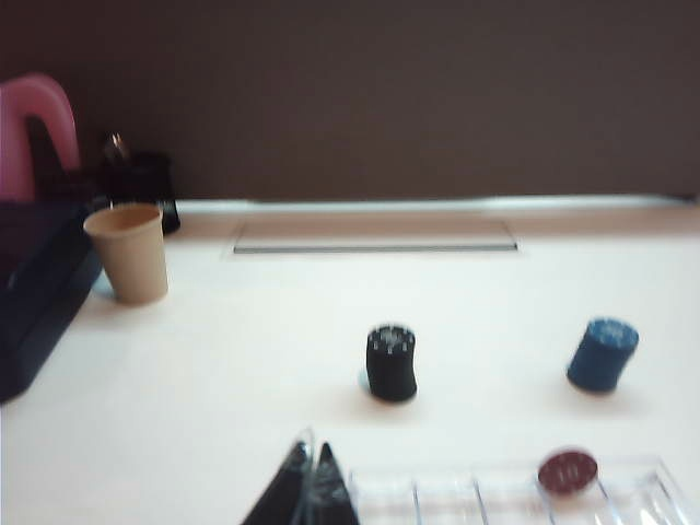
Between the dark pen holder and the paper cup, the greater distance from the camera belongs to the dark pen holder.
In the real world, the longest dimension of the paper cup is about four inches.
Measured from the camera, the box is thirteen inches away.
